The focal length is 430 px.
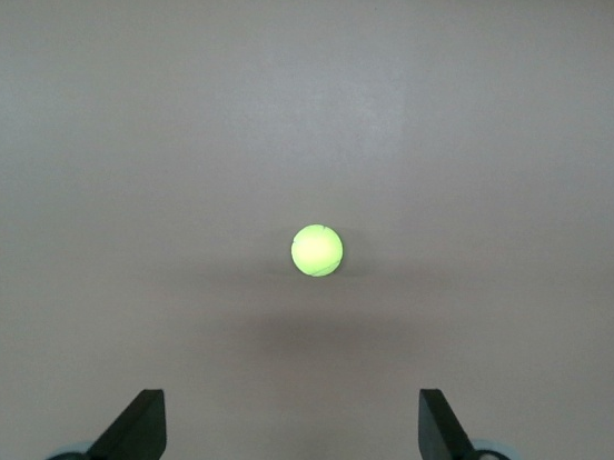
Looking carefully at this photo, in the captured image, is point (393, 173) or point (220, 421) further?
point (220, 421)

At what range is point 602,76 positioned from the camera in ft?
1.713

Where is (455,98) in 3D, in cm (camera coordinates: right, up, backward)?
(18.7, 16.6, -53.7)

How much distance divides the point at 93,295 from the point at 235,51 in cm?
38.0

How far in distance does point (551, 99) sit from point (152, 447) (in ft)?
1.896

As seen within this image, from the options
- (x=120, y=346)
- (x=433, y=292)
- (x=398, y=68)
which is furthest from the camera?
(x=120, y=346)

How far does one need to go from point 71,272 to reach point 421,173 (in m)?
0.492

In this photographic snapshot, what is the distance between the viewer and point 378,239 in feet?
1.867

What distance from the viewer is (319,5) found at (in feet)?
1.746

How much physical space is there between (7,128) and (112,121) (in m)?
0.143

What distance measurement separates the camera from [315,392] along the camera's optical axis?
0.603 m

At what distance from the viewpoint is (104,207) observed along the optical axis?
0.585 m

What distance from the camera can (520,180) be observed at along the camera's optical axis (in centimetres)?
54.6

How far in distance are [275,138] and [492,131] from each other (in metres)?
0.277

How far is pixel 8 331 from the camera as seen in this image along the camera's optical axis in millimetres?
619

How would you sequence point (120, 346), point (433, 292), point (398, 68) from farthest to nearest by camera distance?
point (120, 346) > point (433, 292) > point (398, 68)

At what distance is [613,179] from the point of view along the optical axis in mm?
538

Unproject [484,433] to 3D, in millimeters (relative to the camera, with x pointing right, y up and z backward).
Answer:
(251, -289, -595)

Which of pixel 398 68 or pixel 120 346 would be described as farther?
pixel 120 346

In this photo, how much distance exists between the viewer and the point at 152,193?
578 mm

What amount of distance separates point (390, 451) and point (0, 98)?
2.350ft

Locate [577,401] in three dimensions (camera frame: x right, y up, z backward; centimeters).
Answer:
(37.7, -23.9, -58.1)

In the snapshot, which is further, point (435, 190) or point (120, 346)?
point (120, 346)
